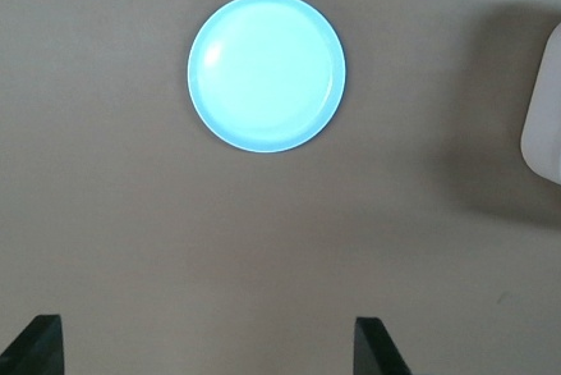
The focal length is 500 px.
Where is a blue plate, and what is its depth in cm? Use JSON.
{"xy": [267, 63], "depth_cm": 59.4}
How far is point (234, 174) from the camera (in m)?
0.622
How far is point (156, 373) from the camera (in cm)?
66.6
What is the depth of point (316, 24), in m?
0.578
